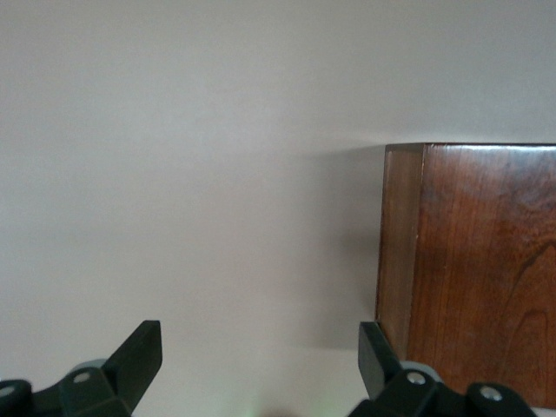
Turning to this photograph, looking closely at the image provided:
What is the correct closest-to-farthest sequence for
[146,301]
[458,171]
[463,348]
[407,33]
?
1. [458,171]
2. [463,348]
3. [407,33]
4. [146,301]

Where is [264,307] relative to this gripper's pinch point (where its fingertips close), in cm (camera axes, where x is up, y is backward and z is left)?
(-12.8, -51.2, 2.2)

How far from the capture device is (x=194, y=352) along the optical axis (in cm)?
70.9

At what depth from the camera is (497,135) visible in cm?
57.9

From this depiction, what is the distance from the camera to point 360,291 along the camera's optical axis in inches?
25.66

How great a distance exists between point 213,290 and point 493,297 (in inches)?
19.04

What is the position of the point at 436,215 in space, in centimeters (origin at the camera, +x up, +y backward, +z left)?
(-0.4, -40.7, -18.9)

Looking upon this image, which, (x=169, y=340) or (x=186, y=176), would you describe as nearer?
(x=186, y=176)

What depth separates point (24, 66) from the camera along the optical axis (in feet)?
2.076

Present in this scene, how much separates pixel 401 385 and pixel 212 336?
656 mm

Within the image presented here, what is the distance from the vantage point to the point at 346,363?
68.1 centimetres

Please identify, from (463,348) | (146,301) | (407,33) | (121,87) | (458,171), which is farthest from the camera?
(146,301)

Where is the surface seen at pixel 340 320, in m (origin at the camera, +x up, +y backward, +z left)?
(-0.214, -0.666, -0.119)

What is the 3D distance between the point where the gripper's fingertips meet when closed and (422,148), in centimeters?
32.5

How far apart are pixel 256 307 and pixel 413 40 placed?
0.565 metres

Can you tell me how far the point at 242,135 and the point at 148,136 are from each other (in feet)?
0.593

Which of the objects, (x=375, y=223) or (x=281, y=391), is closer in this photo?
(x=375, y=223)

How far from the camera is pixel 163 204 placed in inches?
25.88

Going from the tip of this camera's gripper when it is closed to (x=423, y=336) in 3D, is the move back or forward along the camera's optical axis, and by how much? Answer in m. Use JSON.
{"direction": "forward", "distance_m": 0.271}

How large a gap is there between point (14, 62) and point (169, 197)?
0.385 meters

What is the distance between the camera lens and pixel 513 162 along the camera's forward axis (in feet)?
1.271

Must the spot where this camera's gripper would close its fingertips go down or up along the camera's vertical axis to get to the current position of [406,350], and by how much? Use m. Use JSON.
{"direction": "down", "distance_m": 0.122}

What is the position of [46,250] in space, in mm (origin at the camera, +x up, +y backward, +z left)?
(-80, -698, 490)

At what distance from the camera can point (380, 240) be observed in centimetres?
62.8

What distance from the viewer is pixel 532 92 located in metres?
0.563

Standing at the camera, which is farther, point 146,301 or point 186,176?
point 146,301

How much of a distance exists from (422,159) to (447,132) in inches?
9.35
